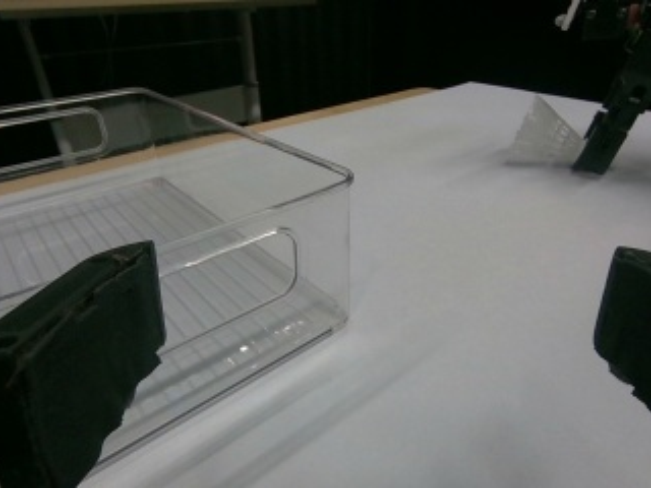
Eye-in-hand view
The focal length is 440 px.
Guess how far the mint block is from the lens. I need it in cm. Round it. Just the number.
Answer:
mint block not visible
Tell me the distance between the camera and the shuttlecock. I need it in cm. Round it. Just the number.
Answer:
38
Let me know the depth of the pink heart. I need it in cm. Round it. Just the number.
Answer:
not in view
